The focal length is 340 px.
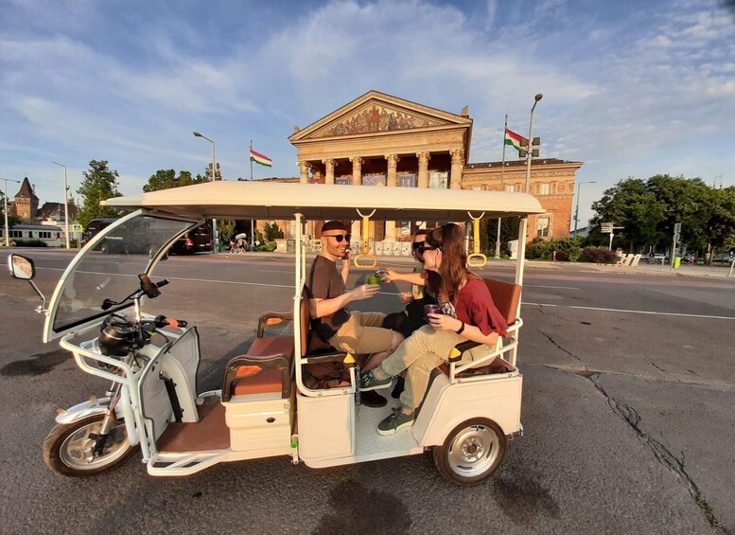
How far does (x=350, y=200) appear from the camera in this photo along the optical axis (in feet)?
7.57

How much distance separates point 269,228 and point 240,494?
38.9 m

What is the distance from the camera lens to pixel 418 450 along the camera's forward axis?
238 cm

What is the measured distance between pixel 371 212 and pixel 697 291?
15365 mm

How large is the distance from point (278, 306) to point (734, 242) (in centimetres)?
4797

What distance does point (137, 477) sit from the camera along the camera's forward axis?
7.84ft

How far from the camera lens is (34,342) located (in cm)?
532

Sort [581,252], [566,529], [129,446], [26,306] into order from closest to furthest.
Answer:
[566,529], [129,446], [26,306], [581,252]

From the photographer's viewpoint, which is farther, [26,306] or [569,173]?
[569,173]

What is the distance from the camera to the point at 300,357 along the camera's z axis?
2.25 m

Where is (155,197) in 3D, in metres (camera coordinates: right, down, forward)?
(-1.39, -0.46, 2.23)

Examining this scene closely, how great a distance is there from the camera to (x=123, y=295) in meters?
2.92

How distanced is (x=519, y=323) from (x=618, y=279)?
16363mm

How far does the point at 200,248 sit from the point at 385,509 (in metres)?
30.0

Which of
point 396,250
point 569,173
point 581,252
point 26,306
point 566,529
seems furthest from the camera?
point 569,173

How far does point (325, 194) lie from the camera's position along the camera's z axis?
2.28 meters

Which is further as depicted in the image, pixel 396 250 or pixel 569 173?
pixel 569 173

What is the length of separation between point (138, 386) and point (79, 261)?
95 centimetres

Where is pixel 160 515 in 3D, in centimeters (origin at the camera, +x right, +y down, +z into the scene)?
(-129, 154, 211)

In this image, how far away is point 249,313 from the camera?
23.6 ft

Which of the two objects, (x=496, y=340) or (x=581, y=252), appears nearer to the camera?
(x=496, y=340)

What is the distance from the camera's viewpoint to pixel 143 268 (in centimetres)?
306

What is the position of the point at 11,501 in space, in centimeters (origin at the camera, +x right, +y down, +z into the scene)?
(-230, 151, 220)
